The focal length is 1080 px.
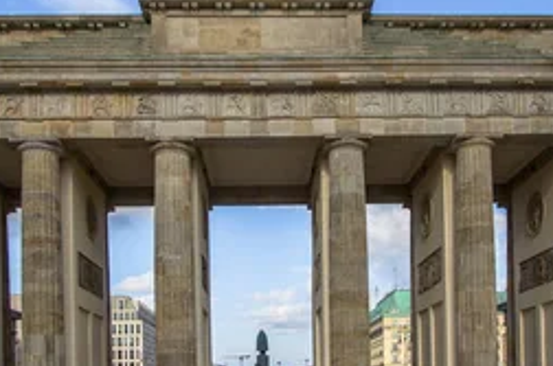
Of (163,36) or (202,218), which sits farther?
(202,218)

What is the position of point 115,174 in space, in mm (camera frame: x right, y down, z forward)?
(-7428, -408, 49586)

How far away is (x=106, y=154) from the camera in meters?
45.0

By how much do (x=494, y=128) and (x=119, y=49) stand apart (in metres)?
14.7

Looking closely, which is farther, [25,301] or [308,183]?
[308,183]

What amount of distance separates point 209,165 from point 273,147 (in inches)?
212

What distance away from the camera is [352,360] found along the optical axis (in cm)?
4004

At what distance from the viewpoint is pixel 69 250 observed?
43.2m

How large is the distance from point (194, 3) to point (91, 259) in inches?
508

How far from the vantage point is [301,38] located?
1664 inches

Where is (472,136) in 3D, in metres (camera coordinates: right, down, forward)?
(7.44, -1.75, 41.05)

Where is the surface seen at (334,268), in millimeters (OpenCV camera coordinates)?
(2194, 3233, 40845)

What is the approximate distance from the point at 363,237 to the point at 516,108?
7644 mm

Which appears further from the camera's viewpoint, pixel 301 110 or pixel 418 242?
pixel 418 242

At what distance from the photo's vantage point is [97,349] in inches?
1940

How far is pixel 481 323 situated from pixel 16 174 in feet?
69.4

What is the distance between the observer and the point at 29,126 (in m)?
40.5

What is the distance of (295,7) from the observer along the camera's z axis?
42.1 meters

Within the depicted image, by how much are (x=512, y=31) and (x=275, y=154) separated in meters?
11.0

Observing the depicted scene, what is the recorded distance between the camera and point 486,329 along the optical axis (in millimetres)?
40800

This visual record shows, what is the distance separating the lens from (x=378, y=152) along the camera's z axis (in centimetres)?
4482
